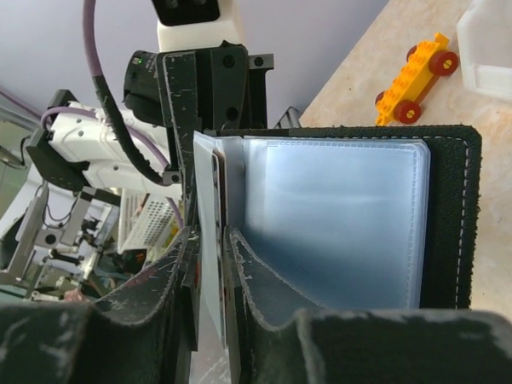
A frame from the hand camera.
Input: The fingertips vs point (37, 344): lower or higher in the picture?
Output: higher
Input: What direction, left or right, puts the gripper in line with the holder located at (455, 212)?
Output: right
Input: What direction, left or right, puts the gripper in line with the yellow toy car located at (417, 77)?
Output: right
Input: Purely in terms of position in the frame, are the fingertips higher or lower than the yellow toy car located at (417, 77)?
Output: lower
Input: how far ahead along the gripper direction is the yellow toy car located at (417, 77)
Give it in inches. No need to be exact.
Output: 11 in
